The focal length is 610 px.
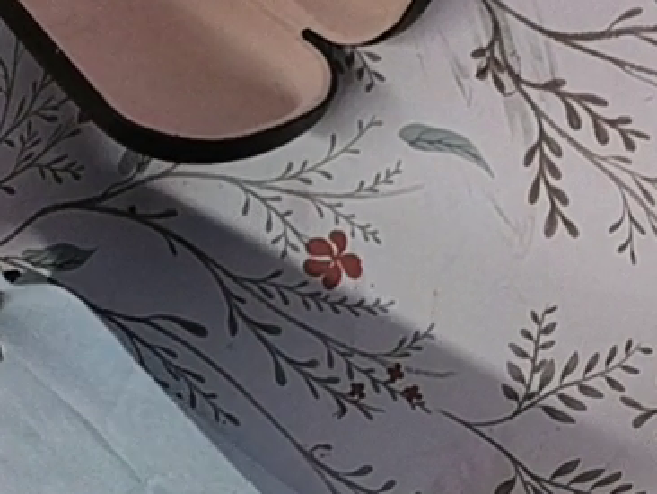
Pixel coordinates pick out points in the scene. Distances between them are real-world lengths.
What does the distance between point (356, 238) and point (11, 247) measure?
11.0cm

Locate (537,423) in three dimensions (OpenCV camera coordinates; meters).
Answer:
(0.048, 0.040, 0.130)

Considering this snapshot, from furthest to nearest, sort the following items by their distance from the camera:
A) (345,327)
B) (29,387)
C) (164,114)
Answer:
(29,387), (345,327), (164,114)

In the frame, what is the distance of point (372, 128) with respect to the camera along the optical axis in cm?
15.1

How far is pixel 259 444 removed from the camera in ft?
0.479

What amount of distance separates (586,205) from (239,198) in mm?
86

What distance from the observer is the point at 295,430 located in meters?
0.144

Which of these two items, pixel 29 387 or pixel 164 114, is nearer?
pixel 164 114

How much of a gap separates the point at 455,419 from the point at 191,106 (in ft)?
0.296

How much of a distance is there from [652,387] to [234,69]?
0.125 meters

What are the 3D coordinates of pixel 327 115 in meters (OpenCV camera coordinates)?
(0.000, -0.034, 0.155)

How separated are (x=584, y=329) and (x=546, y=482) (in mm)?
37

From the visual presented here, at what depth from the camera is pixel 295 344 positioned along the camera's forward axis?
5.82 inches

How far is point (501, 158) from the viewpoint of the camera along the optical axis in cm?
14.2

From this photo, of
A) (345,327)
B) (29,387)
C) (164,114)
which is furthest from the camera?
(29,387)

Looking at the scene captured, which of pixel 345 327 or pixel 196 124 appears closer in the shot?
pixel 196 124

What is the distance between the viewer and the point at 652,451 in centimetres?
12.2

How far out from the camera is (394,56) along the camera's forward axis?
15.3cm

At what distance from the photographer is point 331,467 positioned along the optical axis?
141 millimetres

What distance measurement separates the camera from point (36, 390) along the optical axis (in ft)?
0.544

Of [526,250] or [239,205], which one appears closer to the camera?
[526,250]

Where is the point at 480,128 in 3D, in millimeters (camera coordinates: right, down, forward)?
(37, -29, 144)

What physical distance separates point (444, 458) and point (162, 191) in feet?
0.332
